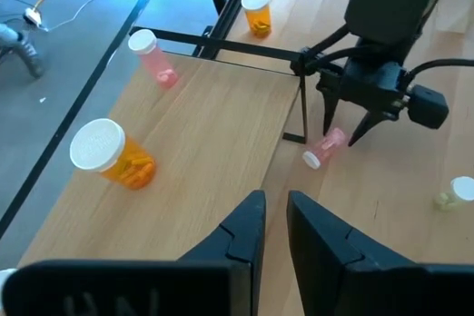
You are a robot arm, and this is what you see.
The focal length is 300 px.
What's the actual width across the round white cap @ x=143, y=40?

Around 1 inch.

